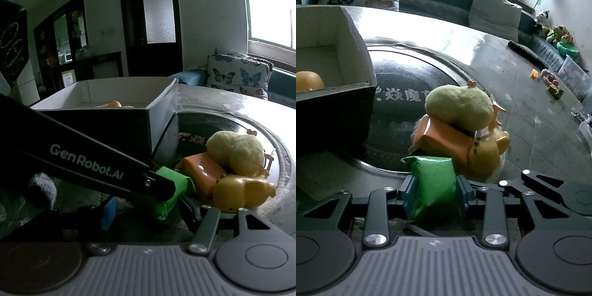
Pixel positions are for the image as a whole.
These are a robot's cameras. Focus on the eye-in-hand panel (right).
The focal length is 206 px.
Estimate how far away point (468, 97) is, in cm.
23.0
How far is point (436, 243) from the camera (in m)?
0.060
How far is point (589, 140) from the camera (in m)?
0.383
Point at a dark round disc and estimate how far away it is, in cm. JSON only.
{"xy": [404, 86], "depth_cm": 28.3}
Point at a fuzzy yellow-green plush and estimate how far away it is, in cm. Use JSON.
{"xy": [458, 107], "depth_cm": 22.7}
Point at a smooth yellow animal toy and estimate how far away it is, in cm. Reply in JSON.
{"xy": [487, 151], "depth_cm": 20.5}
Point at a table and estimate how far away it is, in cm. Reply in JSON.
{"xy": [531, 108], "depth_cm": 37.7}
